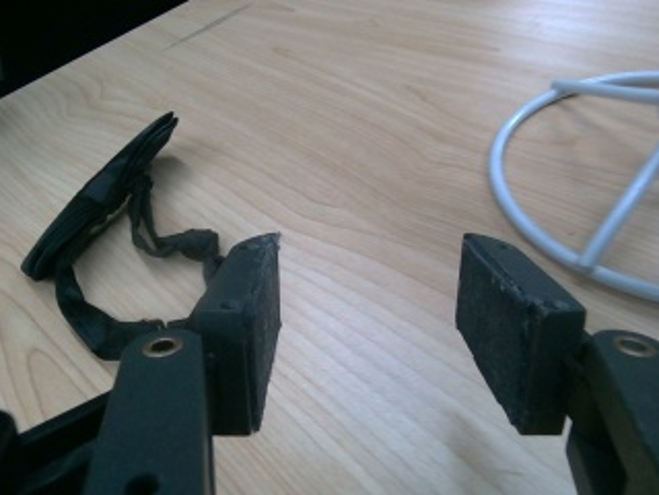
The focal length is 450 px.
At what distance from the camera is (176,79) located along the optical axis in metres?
0.314

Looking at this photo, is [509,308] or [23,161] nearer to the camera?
[509,308]

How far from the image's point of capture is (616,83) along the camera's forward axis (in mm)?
215

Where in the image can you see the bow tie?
(106, 217)

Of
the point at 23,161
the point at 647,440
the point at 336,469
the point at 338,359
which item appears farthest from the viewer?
the point at 23,161

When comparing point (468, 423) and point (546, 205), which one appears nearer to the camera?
point (468, 423)

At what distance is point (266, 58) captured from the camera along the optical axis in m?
0.308

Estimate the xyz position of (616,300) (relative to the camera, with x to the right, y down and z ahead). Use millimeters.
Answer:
(95, 17, 146)

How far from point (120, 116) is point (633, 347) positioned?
0.308 metres

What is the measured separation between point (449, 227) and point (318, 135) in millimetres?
95

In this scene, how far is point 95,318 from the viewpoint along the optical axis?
6.97 inches

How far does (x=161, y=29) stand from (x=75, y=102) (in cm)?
10.9

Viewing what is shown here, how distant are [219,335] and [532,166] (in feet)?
0.556

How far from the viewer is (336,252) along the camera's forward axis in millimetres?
182

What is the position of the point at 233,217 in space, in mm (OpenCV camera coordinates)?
(-44, -14, 208)

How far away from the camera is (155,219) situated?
21.8 cm

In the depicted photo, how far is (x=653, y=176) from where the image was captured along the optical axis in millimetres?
152

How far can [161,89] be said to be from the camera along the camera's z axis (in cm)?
30.7
